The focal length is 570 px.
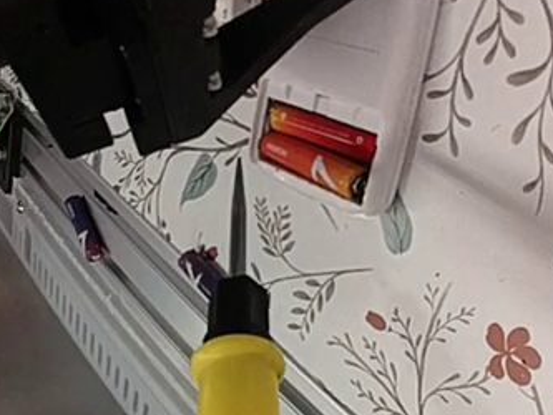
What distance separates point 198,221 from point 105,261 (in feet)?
0.334

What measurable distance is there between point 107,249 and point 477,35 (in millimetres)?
241

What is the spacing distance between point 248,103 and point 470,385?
0.130 m

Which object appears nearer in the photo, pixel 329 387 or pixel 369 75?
pixel 369 75

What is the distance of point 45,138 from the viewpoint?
14.64 inches

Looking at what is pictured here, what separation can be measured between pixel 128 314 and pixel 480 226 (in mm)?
213

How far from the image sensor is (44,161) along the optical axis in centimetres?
37.6

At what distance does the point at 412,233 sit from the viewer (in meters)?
0.171

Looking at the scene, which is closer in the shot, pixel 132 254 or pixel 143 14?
pixel 143 14

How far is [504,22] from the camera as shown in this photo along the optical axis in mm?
141

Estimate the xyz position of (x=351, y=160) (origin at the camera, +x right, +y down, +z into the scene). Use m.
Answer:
(0.022, -0.014, 0.167)

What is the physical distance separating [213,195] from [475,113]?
0.122 m

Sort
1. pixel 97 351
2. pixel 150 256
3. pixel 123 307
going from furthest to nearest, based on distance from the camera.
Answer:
pixel 97 351
pixel 123 307
pixel 150 256

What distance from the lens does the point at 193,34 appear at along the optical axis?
110 millimetres

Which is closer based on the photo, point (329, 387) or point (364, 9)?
point (364, 9)

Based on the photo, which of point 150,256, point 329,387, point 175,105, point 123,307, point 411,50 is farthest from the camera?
point 123,307

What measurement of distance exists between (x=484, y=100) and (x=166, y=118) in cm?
8.5

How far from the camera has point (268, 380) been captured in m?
0.100

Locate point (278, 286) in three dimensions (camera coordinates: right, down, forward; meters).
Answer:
(0.001, 0.030, 0.217)

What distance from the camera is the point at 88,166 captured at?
322mm

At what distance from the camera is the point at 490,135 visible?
14.9 cm

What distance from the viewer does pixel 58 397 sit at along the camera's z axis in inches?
16.14

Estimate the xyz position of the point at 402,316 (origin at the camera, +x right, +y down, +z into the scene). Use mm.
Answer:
(41, 34, 176)
